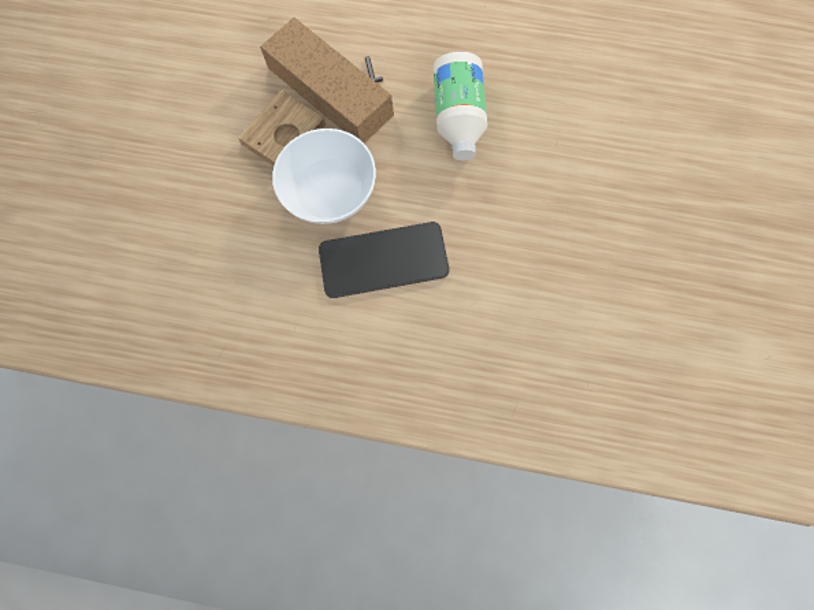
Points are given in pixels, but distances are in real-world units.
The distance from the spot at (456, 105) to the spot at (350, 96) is 14 centimeters.
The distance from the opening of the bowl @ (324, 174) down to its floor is 4 centimeters.
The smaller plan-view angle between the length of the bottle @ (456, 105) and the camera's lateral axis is 87 deg.
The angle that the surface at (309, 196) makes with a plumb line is 90 deg.
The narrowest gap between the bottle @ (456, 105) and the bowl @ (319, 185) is 10 centimeters.
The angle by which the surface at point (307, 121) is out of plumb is 90 deg.
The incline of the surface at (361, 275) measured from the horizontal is 0 deg.
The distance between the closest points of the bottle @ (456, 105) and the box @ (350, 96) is 6 centimeters.
